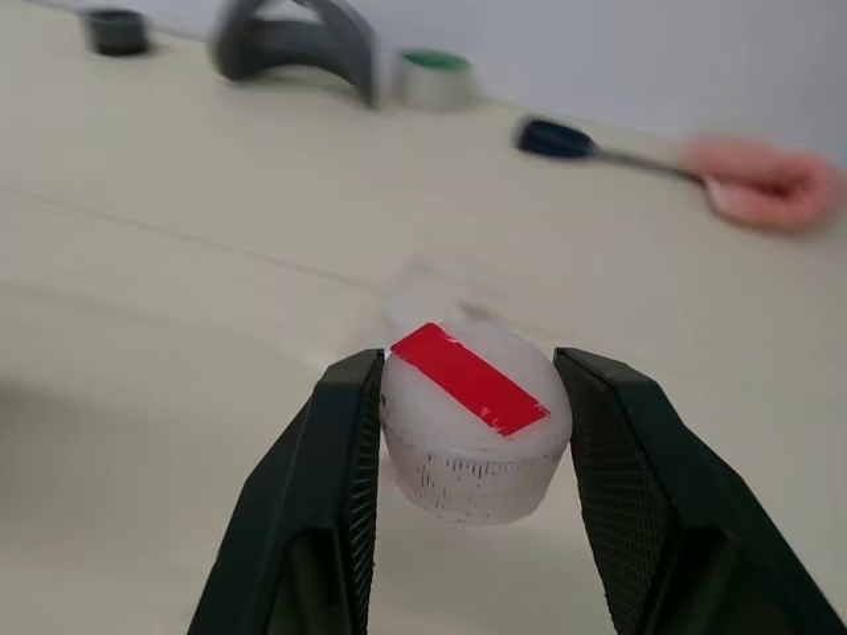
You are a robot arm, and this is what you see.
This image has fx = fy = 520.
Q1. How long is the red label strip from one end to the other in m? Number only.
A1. 0.027

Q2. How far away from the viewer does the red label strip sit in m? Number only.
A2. 0.090

